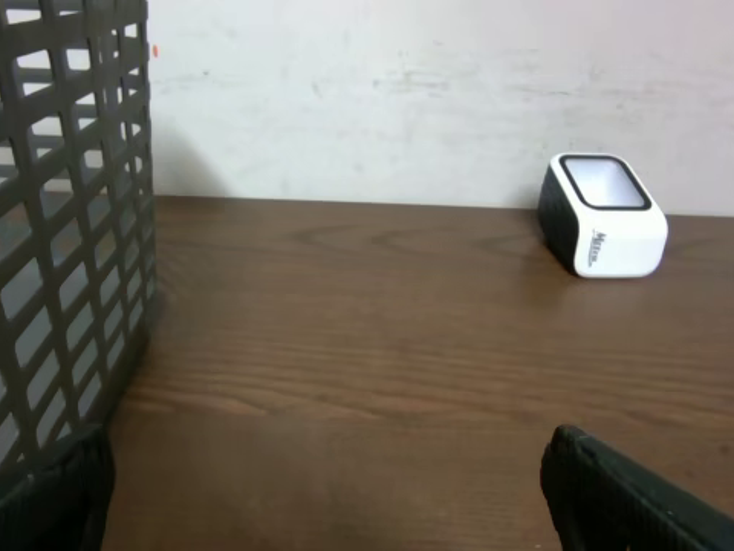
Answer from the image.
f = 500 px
The small white box near 603,219 is approximately five inches in width.
The small white box near 603,219 sits eighteen inches from the camera.
